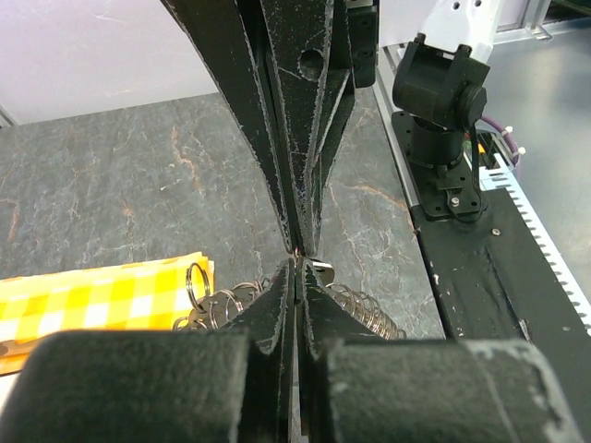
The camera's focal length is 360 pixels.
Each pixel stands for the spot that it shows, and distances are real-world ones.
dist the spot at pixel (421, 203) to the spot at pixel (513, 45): 40.0 cm
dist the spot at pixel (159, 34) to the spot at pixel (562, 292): 68.0 cm
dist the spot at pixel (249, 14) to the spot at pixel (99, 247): 44.2 cm
